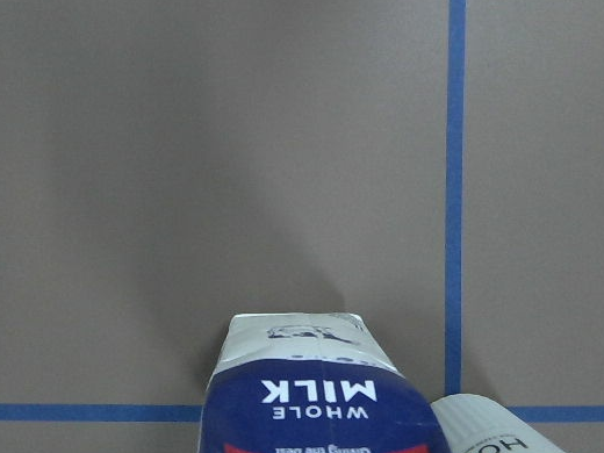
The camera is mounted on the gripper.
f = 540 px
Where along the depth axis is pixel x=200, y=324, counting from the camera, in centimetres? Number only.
32.4
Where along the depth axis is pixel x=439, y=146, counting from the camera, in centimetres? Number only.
33.1
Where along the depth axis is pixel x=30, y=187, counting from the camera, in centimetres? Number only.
31.2
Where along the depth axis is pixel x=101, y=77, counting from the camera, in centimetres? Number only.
31.3
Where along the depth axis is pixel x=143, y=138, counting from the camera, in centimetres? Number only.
31.7
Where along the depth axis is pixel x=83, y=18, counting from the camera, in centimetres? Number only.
31.0
